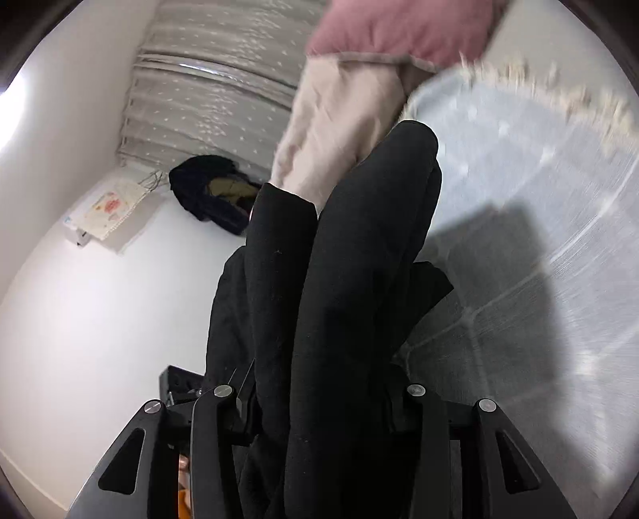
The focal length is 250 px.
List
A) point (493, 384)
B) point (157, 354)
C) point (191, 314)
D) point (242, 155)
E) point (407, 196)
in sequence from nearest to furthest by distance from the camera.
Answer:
point (407, 196), point (493, 384), point (157, 354), point (191, 314), point (242, 155)

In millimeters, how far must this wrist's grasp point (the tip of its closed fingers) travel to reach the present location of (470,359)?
105

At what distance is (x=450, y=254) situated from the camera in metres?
0.20

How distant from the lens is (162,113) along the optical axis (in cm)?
173.7

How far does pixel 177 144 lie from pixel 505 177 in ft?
9.50

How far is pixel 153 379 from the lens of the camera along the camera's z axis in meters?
1.34

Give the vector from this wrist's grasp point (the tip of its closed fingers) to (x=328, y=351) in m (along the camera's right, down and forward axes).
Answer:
(0.001, -0.016, -0.062)

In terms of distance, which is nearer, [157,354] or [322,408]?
[322,408]

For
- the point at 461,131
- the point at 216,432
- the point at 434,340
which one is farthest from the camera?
the point at 461,131

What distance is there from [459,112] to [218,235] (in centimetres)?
244.8

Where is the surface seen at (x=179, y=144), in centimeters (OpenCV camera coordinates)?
(-152.6, -145.4, 203.9)

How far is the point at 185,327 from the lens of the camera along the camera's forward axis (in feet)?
5.58

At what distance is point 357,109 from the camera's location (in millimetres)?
440

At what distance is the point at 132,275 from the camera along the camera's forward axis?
1.63m

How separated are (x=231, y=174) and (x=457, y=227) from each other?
250.0 centimetres

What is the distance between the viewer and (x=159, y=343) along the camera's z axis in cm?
151.4

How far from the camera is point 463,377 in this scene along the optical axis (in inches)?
5.57

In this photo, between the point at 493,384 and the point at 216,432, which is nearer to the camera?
the point at 216,432

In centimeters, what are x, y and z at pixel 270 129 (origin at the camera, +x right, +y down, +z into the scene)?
(-48.6, -142.1, 199.5)

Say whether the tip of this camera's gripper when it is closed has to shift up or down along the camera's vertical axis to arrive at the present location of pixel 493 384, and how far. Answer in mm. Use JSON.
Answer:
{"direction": "down", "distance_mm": 30}

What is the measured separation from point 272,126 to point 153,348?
7.096ft

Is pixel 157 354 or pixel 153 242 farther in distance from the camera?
pixel 153 242

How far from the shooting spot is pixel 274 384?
7.6 centimetres

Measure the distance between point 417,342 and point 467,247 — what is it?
9.3 cm

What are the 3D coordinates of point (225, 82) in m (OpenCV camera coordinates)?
(-0.890, -1.815, 1.592)

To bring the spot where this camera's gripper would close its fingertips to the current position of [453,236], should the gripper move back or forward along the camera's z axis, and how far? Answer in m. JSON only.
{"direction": "forward", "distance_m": 0.074}

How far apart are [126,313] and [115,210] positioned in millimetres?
1010
